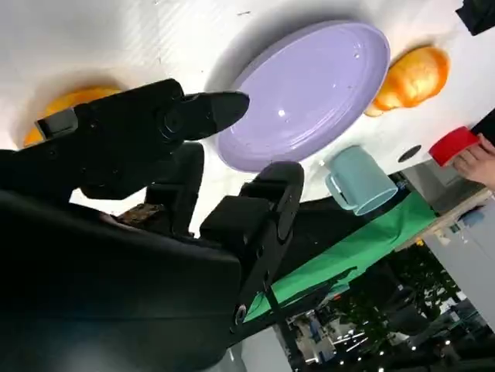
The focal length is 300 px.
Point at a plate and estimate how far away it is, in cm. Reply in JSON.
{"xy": [309, 86], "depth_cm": 31.4}
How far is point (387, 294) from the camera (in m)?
2.07
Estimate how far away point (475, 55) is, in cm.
43.0
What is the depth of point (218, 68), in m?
0.24
